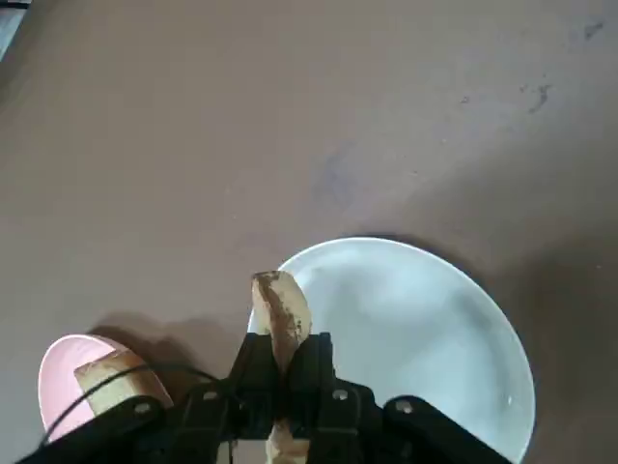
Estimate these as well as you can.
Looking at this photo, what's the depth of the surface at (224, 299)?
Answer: 30.5 centimetres
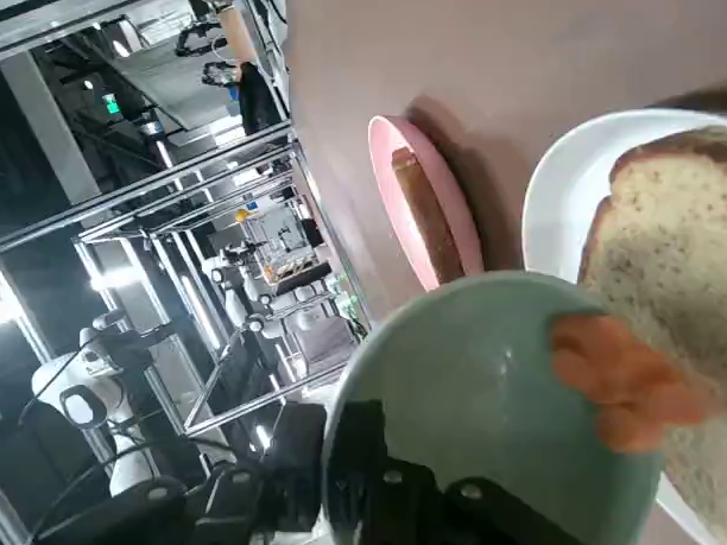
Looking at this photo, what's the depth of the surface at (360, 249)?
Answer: 121.6 centimetres
